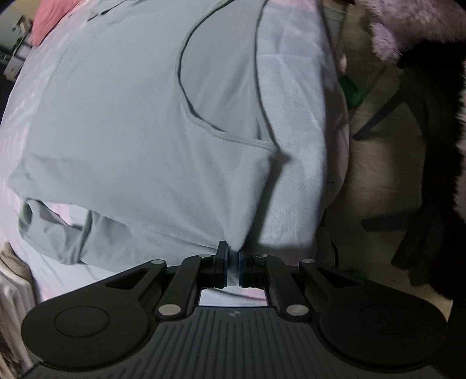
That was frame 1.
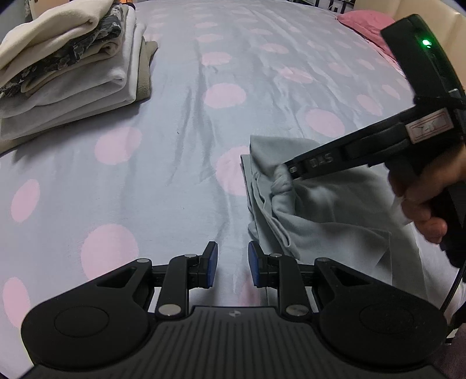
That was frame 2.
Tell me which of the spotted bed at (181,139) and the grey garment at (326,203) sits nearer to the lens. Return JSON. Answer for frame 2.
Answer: {"estimate": "grey garment"}
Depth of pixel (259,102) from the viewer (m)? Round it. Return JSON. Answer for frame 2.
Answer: {"estimate_m": 0.32}
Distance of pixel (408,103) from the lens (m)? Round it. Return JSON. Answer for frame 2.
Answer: {"estimate_m": 0.43}
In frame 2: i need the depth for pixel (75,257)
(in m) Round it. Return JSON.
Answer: {"estimate_m": 0.18}
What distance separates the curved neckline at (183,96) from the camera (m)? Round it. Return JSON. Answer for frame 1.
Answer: {"estimate_m": 0.16}
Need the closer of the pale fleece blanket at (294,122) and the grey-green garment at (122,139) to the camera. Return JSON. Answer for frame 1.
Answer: {"estimate": "pale fleece blanket"}
